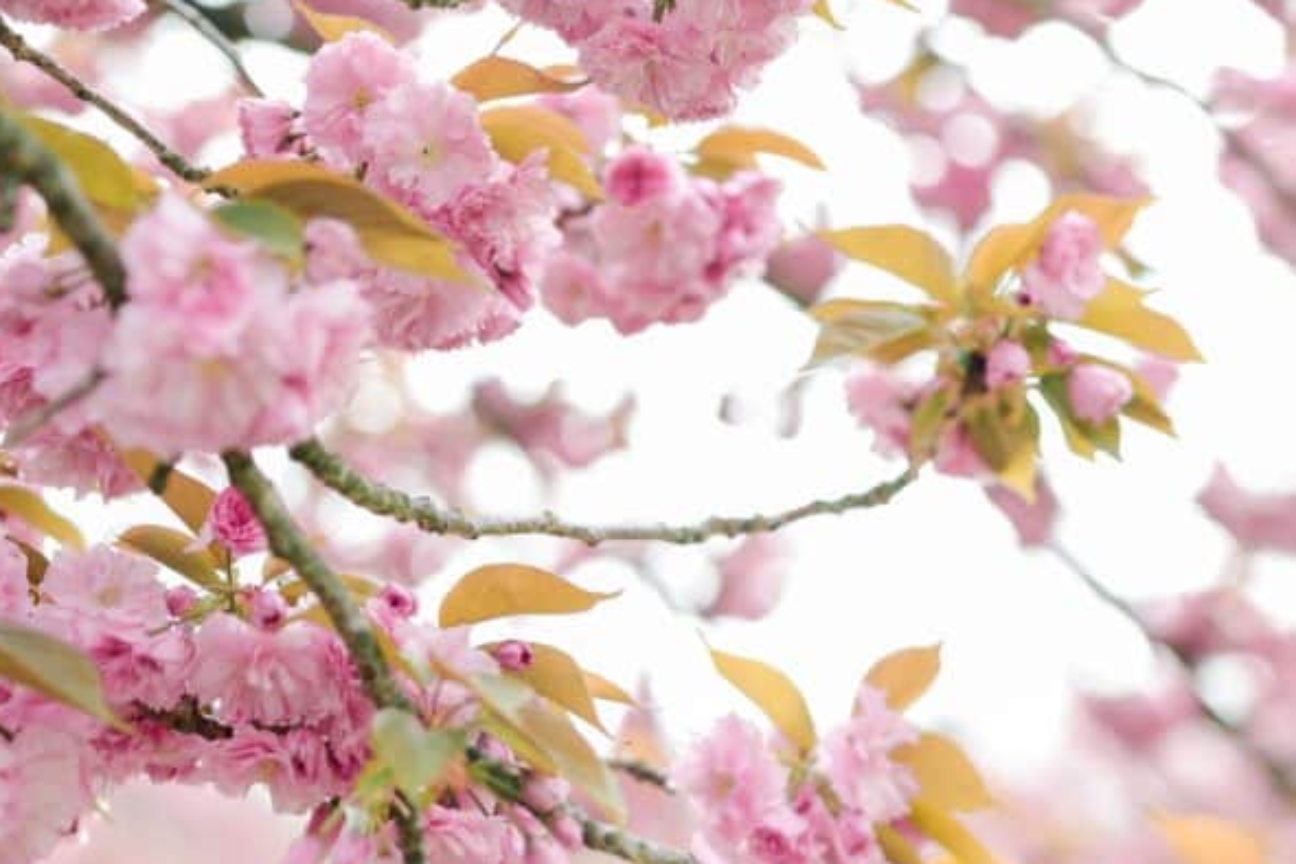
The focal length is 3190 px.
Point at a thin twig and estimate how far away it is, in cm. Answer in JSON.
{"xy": [558, 525], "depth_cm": 110.1}
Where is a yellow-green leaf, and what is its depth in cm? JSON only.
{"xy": [354, 209], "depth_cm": 95.5}
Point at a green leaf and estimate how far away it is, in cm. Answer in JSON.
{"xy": [16, 656], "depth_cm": 93.2}
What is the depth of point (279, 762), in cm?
106.7
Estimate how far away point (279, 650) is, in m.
1.059
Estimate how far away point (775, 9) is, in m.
1.140
